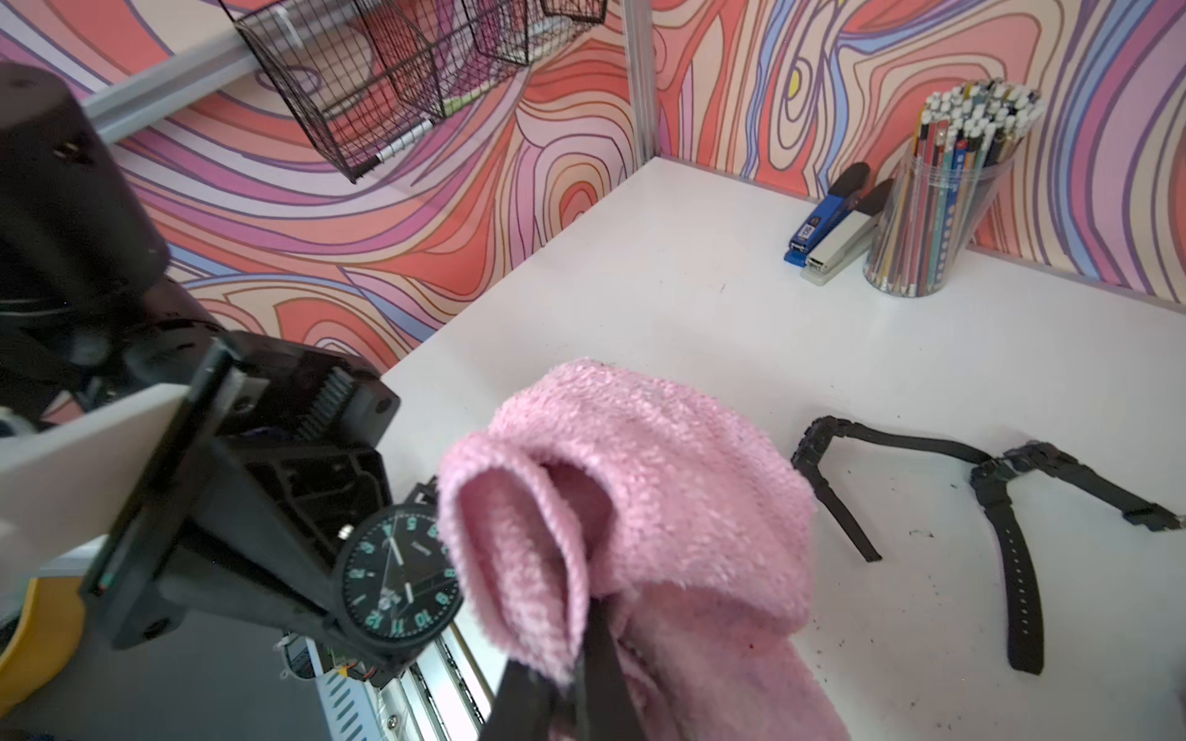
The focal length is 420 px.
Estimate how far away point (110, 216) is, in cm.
14.7
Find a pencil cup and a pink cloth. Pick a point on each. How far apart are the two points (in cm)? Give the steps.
Pencil cup: pixel (941, 199), depth: about 41.0 cm
Pink cloth: pixel (619, 492), depth: about 8.0 cm
Offset across the image: about 39.8 cm
Depth offset = 41.0 - 8.0 = 33.0 cm
Straight-line distance = sqrt(offset across the image^2 + depth offset^2) = sqrt(39.8^2 + 33.0^2) = 51.7 cm
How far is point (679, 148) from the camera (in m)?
0.798
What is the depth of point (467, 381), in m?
0.596
